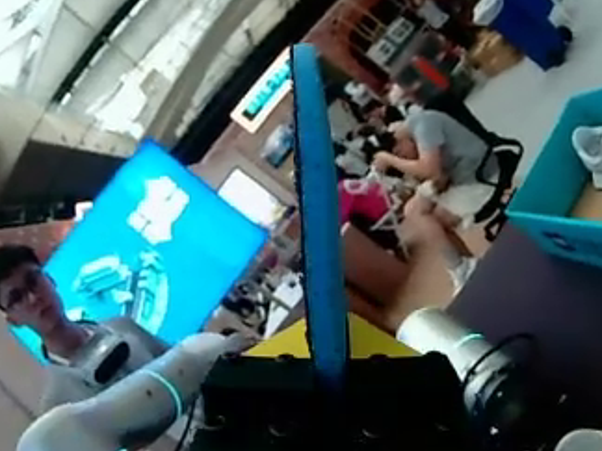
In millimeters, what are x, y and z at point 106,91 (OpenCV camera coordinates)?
(-3064, -1960, 5292)

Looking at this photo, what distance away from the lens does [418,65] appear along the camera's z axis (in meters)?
4.83

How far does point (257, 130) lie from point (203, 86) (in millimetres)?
1272

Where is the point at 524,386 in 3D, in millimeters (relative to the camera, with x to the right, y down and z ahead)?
(261, 206, 389)

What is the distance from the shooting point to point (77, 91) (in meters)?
4.79

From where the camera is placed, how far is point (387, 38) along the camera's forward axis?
513.4 centimetres

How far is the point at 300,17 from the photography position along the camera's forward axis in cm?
627.6

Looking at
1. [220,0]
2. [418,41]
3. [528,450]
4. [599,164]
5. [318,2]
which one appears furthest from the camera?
[318,2]

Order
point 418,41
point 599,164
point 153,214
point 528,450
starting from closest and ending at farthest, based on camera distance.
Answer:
point 528,450, point 599,164, point 153,214, point 418,41

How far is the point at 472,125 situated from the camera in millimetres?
1835

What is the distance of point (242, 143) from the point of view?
665.7 cm

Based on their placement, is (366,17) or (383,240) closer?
(383,240)

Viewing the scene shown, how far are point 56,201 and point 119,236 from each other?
5198 mm

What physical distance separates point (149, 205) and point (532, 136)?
2.64m

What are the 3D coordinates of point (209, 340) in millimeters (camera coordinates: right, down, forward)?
(-176, 222, 712)

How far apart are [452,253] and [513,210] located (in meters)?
1.49

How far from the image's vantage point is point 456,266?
2.09 meters

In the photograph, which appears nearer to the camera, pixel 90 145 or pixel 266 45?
pixel 90 145

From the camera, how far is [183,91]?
6.12 metres

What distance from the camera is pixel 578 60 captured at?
2.36 metres

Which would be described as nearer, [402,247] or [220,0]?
[402,247]

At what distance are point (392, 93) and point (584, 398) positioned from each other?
5211 millimetres

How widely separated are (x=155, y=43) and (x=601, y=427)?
657.7 centimetres
